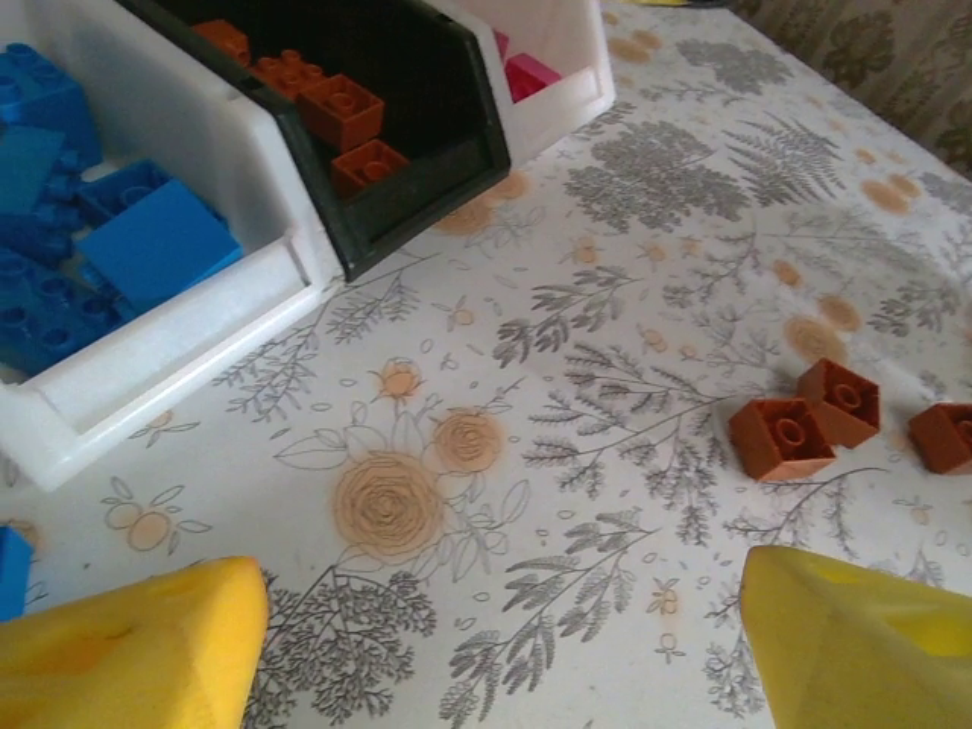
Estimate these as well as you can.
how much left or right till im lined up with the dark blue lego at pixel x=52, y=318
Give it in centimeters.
15.2 left
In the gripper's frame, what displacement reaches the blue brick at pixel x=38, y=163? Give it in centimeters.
17.3 left / 4.4 up / 16.1 forward
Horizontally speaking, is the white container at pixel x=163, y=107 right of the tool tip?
No
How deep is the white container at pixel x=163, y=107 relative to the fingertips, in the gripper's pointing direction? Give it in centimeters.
17.2
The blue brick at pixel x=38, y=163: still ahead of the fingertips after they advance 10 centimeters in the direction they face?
Yes
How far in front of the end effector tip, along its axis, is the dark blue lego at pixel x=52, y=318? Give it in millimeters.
117
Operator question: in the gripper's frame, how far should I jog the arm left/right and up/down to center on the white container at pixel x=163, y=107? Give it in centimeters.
12.7 left / 6.3 up
